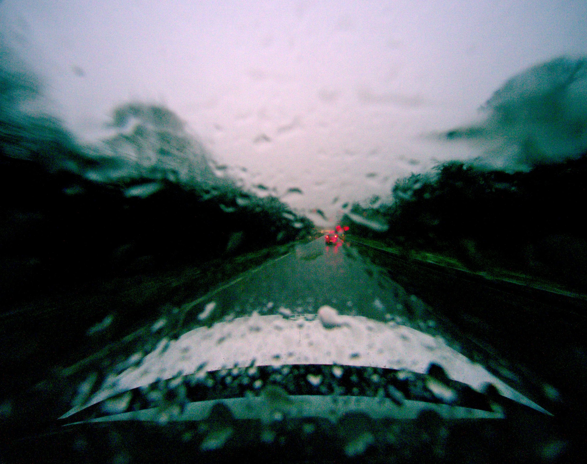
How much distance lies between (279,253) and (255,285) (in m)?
11.6

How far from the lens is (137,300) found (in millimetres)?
5640

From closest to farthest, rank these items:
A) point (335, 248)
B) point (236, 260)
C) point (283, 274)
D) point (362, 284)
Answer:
1. point (362, 284)
2. point (283, 274)
3. point (236, 260)
4. point (335, 248)

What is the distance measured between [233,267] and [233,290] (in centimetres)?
438

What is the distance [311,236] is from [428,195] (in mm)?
23883

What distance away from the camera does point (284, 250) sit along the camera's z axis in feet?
73.3

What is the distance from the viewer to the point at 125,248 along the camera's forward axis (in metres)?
11.4

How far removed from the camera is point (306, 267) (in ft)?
34.1

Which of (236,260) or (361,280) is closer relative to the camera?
(361,280)

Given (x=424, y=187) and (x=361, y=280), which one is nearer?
(x=361, y=280)

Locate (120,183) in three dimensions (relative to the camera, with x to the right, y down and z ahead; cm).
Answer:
(-1050, -275, 1299)

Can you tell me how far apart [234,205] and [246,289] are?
1963 cm

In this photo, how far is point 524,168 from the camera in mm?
19393

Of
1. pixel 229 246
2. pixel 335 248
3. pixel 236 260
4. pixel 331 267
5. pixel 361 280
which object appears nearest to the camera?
pixel 361 280

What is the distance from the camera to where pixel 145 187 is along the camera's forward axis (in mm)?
15216

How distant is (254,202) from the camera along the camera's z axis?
2874 cm

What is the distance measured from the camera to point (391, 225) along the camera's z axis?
46948 millimetres

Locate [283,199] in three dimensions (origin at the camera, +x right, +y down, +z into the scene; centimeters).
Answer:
(-311, -677, 4860)

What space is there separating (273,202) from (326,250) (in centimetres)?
1259

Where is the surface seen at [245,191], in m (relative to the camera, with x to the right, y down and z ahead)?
(-7.39, -5.52, 31.38)

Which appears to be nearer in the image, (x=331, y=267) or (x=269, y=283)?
(x=269, y=283)

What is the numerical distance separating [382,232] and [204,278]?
44.7 m

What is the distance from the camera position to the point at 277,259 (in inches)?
529
